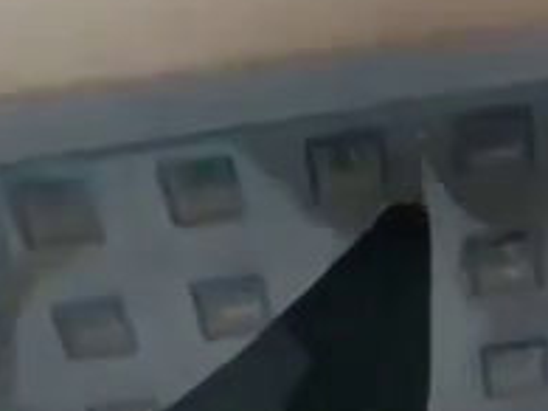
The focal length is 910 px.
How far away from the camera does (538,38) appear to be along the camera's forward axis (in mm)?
99

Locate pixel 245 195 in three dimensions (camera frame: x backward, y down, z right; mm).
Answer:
(-111, -1, -3)

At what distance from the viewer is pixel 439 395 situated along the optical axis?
0.126 metres

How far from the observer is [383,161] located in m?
0.108

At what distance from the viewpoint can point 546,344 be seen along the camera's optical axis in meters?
0.122

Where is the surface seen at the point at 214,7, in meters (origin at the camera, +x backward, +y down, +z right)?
(-0.098, -0.021, -0.006)

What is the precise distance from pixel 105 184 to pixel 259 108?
20 millimetres

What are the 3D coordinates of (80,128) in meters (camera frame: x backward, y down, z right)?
(-0.107, -0.009, -0.021)

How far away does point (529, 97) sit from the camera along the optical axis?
102mm

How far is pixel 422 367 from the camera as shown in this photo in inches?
3.95

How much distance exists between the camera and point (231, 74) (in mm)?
103

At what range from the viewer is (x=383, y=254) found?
0.304ft

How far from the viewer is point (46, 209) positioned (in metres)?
0.113
